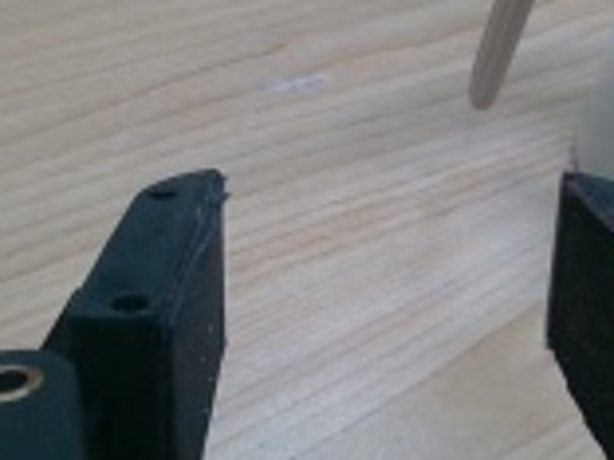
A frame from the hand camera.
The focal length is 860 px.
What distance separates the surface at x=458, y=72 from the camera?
Close to 25 cm.
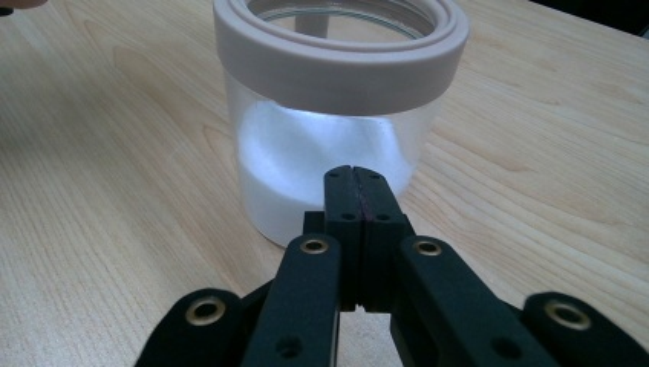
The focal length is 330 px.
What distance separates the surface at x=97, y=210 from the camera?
Close to 15 cm.
